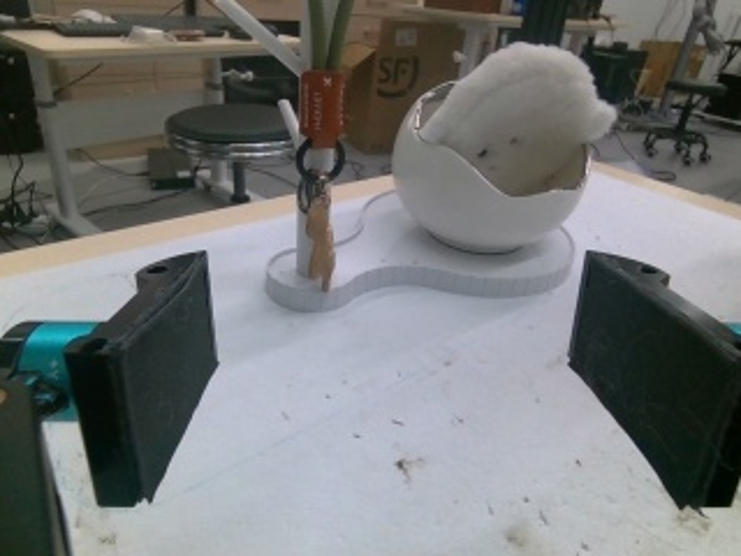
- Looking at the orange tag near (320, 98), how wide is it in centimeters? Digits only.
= 2.2
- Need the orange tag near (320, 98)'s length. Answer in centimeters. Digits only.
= 4.0
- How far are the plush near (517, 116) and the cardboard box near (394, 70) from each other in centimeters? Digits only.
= 240.2
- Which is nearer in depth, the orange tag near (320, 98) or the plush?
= orange tag
